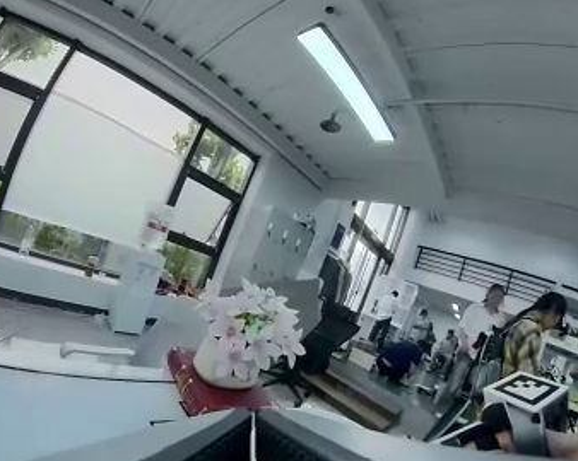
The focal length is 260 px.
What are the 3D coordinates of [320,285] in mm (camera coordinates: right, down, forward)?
(474, 802, 3723)

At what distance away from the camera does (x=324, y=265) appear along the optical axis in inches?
167.18

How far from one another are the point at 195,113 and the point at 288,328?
330.5 centimetres

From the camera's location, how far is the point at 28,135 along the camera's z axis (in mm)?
1759

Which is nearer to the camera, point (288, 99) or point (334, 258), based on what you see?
point (288, 99)

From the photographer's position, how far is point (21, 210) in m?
1.781

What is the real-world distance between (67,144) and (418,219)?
725.7 cm

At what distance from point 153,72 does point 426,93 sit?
2651 millimetres

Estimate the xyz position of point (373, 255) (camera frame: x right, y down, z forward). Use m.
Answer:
(1.982, 0.539, 5.984)

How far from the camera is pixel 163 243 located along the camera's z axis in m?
2.338

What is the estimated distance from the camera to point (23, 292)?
164.1 cm

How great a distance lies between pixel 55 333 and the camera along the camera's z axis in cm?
153.7

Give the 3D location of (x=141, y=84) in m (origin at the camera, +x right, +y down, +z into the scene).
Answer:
(-1.585, -1.735, 2.532)

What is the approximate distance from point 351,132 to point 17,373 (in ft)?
10.975

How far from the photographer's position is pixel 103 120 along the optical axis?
232.2cm

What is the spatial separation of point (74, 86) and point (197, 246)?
240.0 cm

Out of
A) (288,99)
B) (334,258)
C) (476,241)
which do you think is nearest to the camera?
(288,99)

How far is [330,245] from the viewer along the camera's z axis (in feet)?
15.800

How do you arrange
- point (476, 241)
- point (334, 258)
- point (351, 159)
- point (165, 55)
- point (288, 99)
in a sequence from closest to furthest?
1. point (165, 55)
2. point (288, 99)
3. point (351, 159)
4. point (334, 258)
5. point (476, 241)

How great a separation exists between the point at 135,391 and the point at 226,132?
11.471 ft

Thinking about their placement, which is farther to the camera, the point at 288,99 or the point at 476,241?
the point at 476,241

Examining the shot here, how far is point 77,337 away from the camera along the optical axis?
167.5 centimetres
